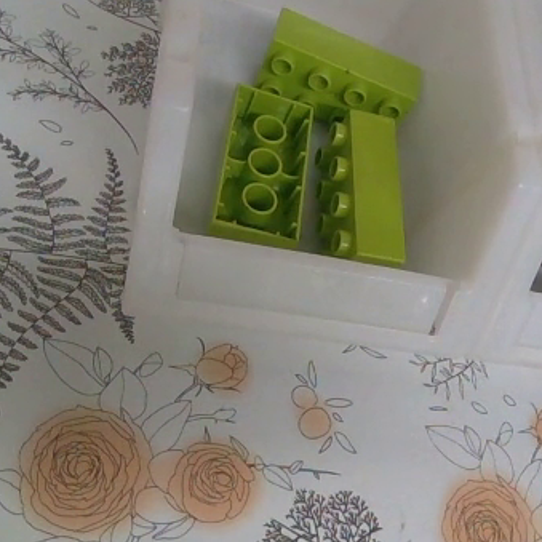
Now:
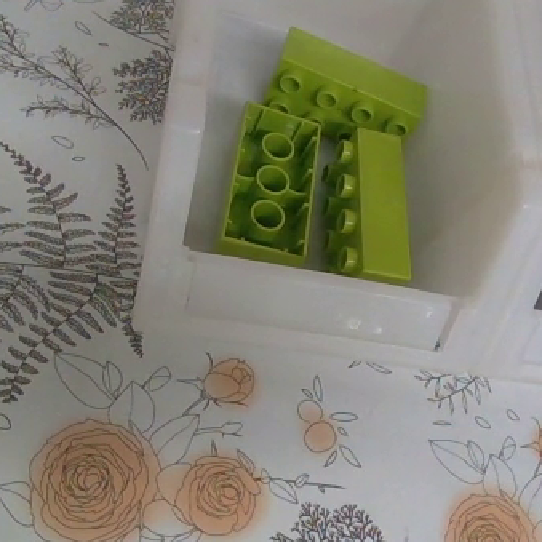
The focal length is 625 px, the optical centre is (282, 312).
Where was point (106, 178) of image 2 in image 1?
[95, 162]
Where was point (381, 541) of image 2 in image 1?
[377, 527]
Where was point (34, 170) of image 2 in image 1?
[22, 154]
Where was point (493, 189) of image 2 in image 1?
[488, 169]
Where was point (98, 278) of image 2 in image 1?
[88, 264]
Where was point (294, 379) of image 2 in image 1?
[288, 365]
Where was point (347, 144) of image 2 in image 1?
[340, 127]
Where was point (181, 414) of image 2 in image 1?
[173, 401]
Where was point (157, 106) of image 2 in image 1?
[147, 90]
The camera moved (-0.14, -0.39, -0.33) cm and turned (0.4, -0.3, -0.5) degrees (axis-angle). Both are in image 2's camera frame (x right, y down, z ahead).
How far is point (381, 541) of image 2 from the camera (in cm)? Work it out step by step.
Match in image 1: (377, 527)
Lens distortion: small
Without the rotation = (377, 527) rotated by (-0.4, 0.3, 0.5) degrees = (379, 533)
Parallax in y = 533 - 541 = -8 px, too small to triangulate
Depth by eye ~ 22.2 cm
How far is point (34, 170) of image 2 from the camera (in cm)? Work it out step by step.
Match in image 1: (22, 154)
Lens distortion: small
Without the rotation = (22, 154) rotated by (-0.4, 0.3, 0.5) degrees = (28, 157)
Parallax in y = 157 - 170 = -13 px
Pixels from centre = 157 - 312 = -155 px
Depth = (focal length * move down - pixels from centre * move ahead) / parallax = (625 * (-0.39) - (-155) * (-0.33)) / (-13) = (-243.75 - 51.15) / (-13) = -294.9 / (-13) = 22.7 cm
